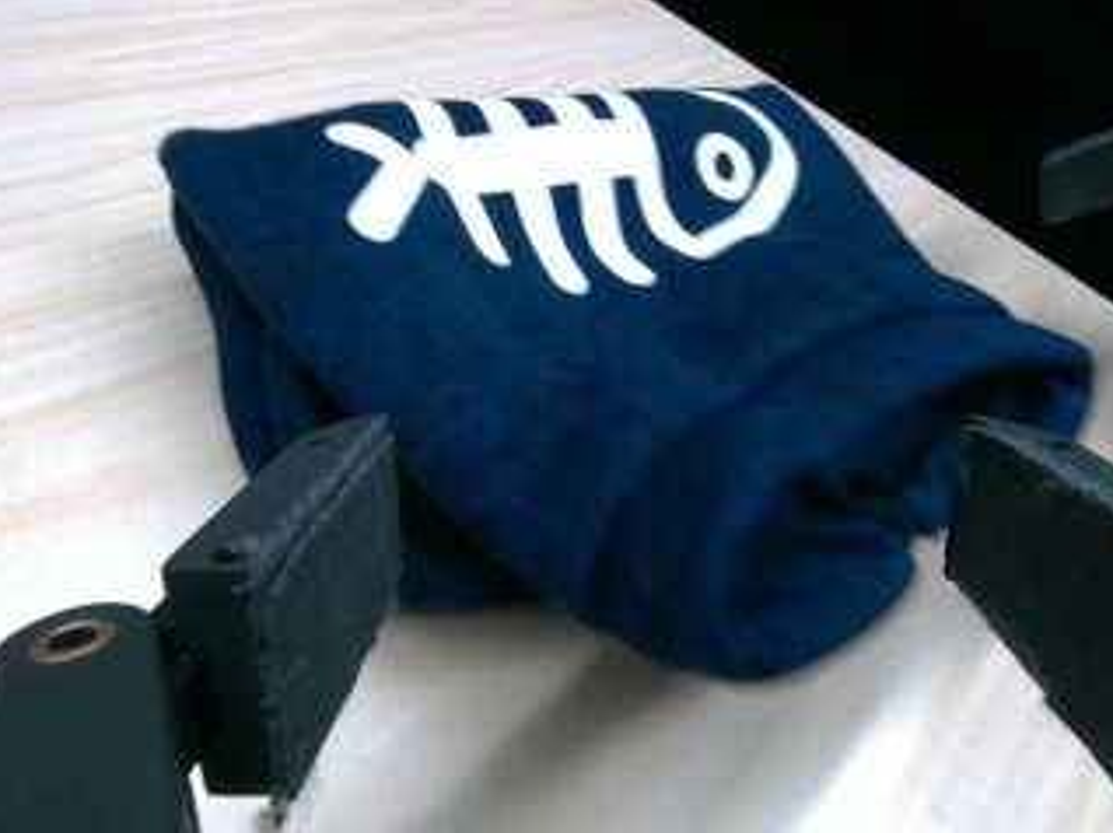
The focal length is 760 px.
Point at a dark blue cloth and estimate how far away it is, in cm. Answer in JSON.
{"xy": [607, 281], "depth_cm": 19.4}
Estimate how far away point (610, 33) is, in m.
0.398
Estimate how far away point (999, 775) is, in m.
0.175
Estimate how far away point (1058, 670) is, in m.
0.079
